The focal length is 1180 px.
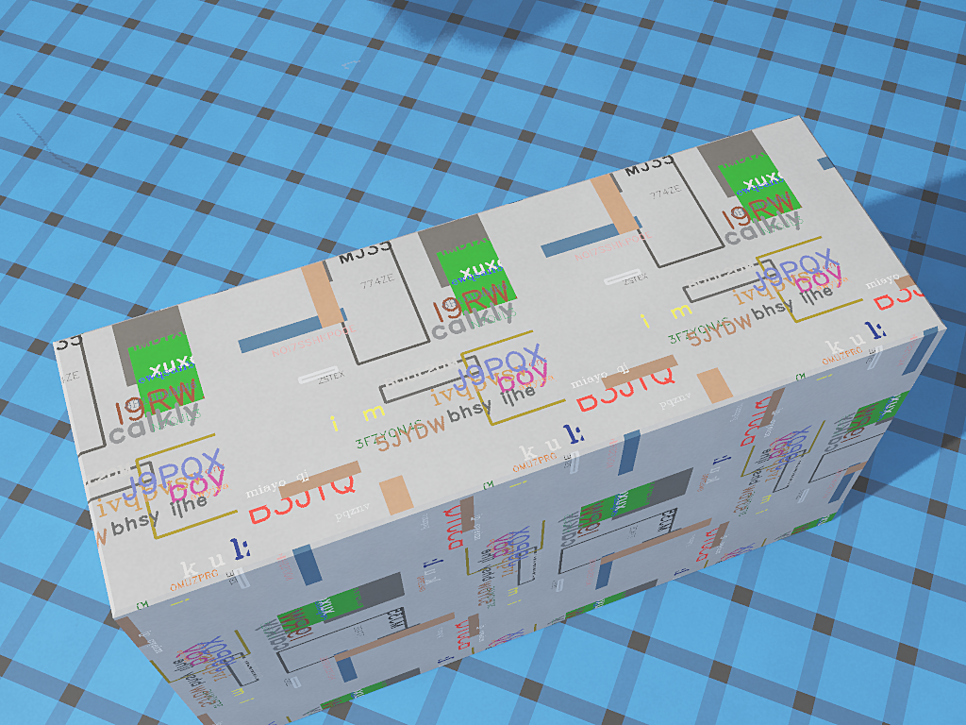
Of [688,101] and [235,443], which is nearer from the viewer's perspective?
[235,443]

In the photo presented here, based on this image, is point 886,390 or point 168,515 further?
point 886,390

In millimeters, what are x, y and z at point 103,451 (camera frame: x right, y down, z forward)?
(-70, 16, 215)

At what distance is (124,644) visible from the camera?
0.293 meters

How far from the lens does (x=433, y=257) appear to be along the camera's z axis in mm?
237

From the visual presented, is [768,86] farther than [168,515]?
Yes

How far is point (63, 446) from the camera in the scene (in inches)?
12.68

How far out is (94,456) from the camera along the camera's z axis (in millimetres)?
215

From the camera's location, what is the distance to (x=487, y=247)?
0.782 ft

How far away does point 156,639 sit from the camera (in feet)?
0.701

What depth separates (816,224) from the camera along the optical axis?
240 millimetres

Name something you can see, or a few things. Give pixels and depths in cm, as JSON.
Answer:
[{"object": "box", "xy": [489, 422], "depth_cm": 21.8}]

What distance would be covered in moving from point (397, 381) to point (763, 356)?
0.070 metres

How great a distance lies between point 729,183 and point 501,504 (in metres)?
0.084

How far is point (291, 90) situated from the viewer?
0.390m

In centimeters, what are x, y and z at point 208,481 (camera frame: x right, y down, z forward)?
(-5.0, 2.2, 21.2)

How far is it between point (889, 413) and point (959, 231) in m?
0.125

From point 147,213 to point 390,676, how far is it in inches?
6.60
